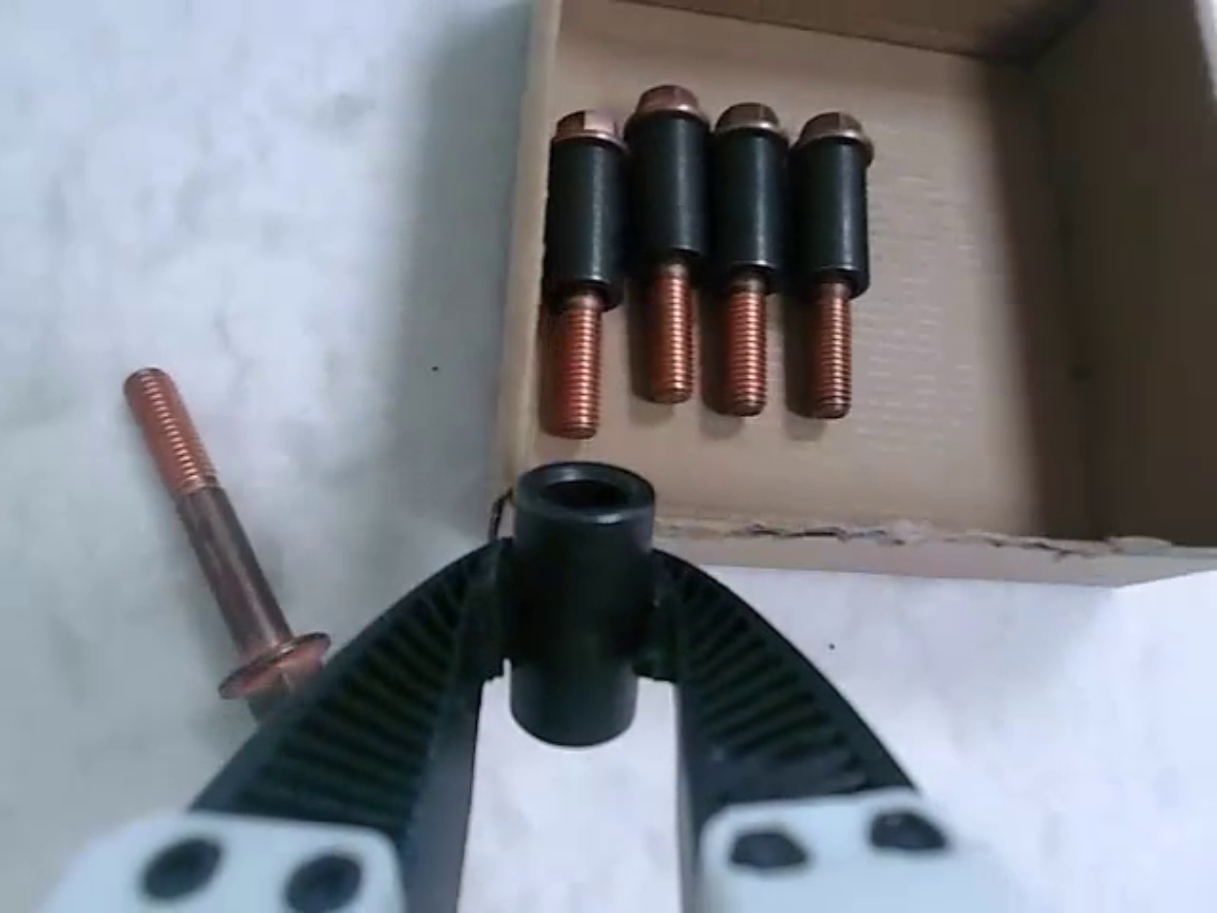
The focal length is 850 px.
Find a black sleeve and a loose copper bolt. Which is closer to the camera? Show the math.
Black sleeve: pixel (580, 600), depth ≈ 12.0 cm
Loose copper bolt: pixel (212, 560), depth ≈ 17.0 cm
Depths: 12.0 < 17.0
Closer to the camera: black sleeve
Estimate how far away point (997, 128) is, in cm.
24.5
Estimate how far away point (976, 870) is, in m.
0.074
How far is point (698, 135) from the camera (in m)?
0.215
